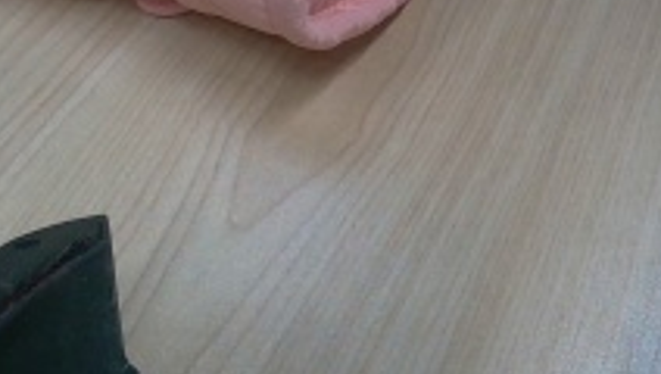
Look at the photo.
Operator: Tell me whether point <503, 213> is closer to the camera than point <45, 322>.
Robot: Nope.
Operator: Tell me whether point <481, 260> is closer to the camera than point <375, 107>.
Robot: Yep.
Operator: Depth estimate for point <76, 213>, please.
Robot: It's about 14.3 cm away.
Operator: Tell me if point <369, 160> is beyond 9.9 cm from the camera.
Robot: Yep.
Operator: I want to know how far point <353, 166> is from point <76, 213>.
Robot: approx 5.8 cm
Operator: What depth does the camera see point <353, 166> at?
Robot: Looks like 14.3 cm.
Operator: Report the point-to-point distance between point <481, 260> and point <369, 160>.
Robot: Close to 3.3 cm.
